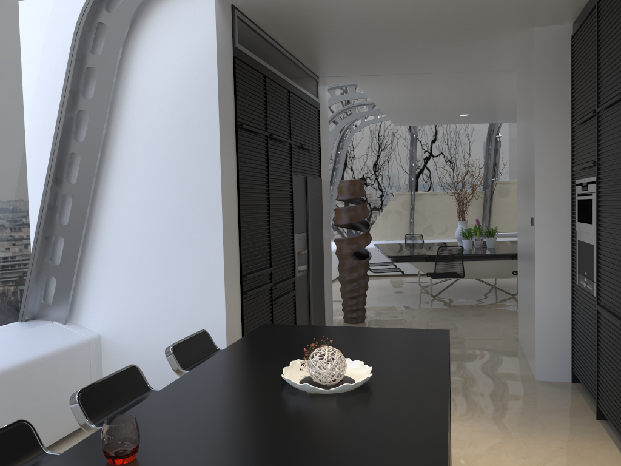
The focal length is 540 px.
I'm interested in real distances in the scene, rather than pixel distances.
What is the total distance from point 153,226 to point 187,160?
51cm

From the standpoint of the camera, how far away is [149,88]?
3.62 meters

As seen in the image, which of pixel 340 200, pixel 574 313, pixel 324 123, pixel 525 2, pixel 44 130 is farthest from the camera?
pixel 340 200

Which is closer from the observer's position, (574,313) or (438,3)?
(438,3)

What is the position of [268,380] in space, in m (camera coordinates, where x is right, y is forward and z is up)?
(-0.16, 2.01, -0.55)

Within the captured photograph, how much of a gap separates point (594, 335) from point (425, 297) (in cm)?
491

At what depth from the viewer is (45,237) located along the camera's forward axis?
3.79 m

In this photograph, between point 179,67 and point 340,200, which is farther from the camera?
point 340,200

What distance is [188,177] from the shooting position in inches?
141

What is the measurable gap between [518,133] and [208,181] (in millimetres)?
3659

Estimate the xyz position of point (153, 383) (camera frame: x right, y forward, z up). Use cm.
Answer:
(-109, 374, -105)

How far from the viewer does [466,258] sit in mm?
7795

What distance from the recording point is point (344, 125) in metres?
9.39

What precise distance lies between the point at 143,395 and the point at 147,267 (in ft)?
5.29

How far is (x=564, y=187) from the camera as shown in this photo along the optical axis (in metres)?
4.36

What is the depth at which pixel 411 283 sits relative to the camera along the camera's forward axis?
10131mm

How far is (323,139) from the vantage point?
6048 mm

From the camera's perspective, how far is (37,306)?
3862 millimetres

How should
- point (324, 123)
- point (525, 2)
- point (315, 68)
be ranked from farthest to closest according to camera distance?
point (324, 123)
point (315, 68)
point (525, 2)

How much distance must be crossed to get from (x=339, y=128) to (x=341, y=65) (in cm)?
406

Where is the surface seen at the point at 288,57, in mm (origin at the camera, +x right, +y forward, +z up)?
(-194, 4855, 1579)

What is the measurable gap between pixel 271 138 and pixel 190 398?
293 centimetres
